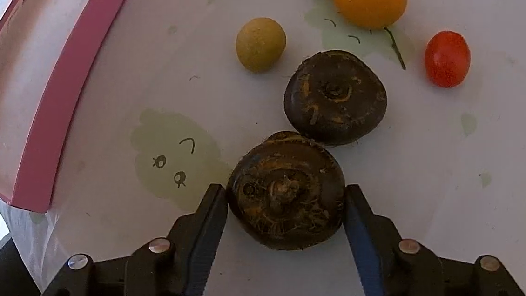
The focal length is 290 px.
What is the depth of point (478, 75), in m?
0.137
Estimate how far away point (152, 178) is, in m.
0.134
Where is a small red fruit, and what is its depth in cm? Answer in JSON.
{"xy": [448, 53], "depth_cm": 12.3}
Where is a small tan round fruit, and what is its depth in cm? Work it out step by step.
Location: (262, 40)
Edge pixels: (241, 62), (279, 24)
Size in pixels = √((279 - 241)² + (62 - 24)²) = 54 px
Real size ≈ 2.7 cm
Depth = focal length · real size / size in pixels = 290 · 2.7 / 54 = 14.5 cm
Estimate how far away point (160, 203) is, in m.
0.129
